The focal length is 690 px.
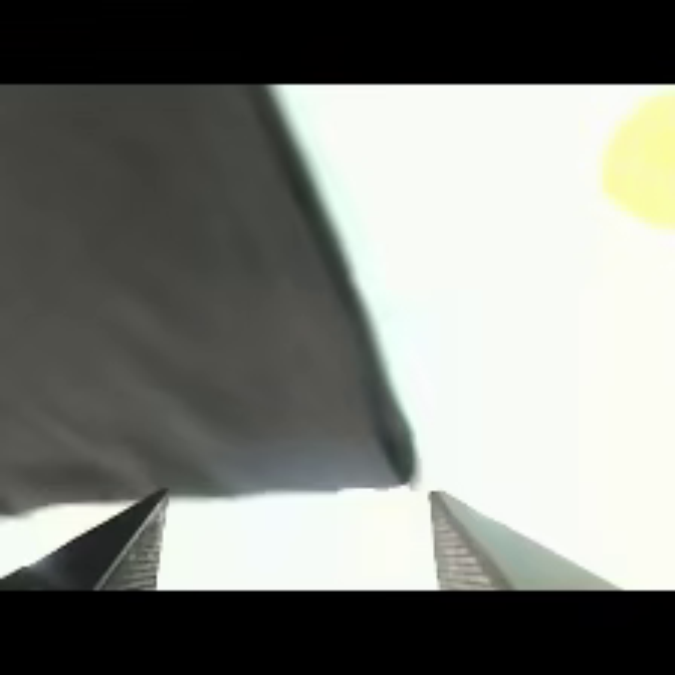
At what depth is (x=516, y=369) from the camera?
0.668 feet

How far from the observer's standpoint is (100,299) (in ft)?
0.912

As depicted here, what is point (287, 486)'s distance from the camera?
28.8 centimetres

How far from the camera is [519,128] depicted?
167 mm

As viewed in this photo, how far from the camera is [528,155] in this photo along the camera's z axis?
17.0 centimetres

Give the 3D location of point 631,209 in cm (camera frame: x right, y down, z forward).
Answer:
(8.0, -3.9, 16.4)

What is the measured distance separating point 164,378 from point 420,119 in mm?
154

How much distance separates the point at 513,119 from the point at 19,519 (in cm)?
37.8

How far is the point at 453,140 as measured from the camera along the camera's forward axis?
0.580 ft

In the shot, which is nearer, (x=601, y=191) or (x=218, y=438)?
(x=601, y=191)

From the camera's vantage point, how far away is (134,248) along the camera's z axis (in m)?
0.254

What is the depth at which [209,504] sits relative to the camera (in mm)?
324

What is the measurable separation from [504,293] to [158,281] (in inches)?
5.02

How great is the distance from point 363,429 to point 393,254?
0.071 metres

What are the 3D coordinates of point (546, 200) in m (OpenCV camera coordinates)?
(0.064, -0.044, 0.173)

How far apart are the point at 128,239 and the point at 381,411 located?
0.364 ft

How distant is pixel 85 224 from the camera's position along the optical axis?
25.8 cm

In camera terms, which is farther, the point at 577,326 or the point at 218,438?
the point at 218,438

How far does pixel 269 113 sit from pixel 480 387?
0.103 metres

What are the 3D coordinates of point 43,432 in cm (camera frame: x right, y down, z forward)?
(-12.9, 3.0, 35.7)
